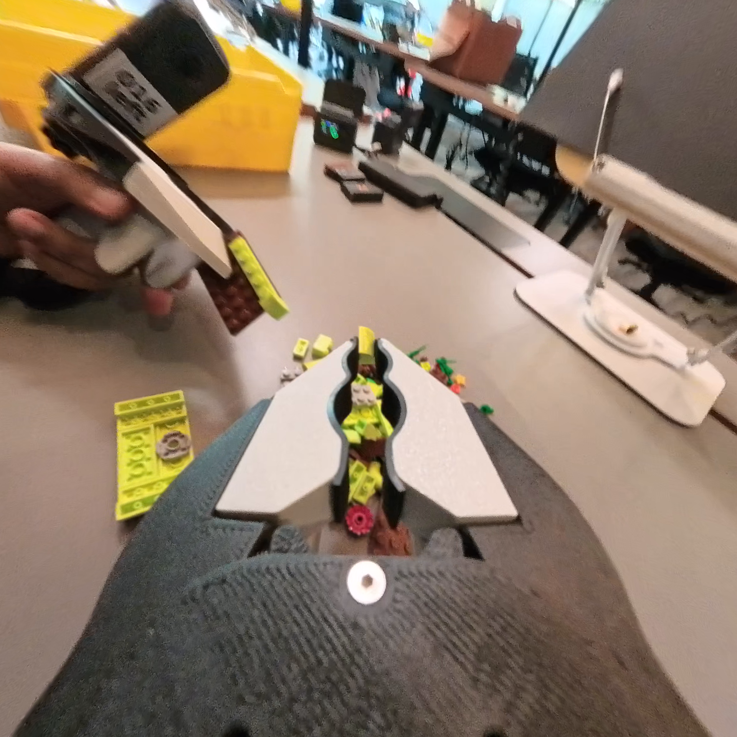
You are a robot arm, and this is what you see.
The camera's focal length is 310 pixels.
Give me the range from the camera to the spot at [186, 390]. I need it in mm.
194 millimeters.

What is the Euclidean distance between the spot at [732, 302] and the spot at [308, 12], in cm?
382.1 centimeters.

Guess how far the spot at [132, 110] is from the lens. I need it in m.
0.204 meters.

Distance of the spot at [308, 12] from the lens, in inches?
45.2 inches.

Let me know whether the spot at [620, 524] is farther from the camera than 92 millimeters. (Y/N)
Y.

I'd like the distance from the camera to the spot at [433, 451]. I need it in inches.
3.1 inches.

